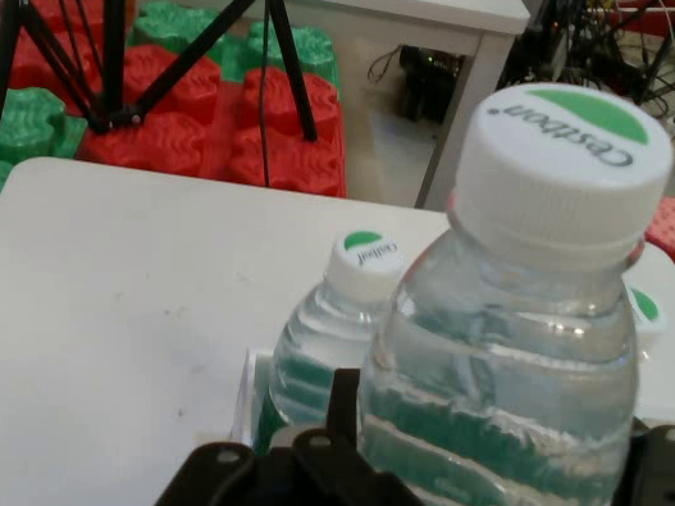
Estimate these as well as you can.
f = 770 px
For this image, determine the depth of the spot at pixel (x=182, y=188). 0.651 metres
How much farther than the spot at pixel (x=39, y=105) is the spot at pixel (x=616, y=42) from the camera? 1.503 metres
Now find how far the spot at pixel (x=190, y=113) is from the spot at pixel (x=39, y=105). 0.162 metres
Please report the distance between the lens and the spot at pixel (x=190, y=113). 0.883 metres
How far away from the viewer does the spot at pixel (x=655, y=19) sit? 2.546 metres
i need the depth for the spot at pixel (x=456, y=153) 1.269 metres
